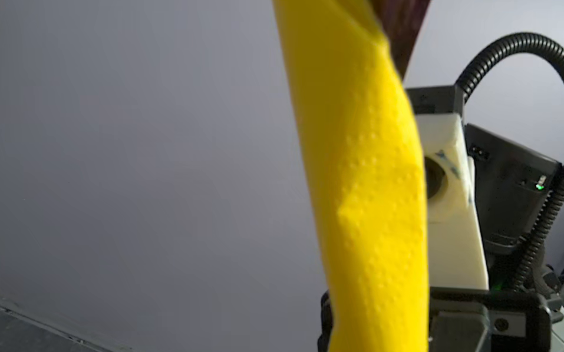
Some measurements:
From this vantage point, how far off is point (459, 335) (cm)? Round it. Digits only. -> 13
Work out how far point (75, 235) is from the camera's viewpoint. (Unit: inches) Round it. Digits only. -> 29
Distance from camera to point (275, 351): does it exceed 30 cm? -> Yep
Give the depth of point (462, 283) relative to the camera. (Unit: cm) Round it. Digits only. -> 16
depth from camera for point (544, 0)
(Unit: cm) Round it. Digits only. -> 55
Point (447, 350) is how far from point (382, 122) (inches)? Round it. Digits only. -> 4
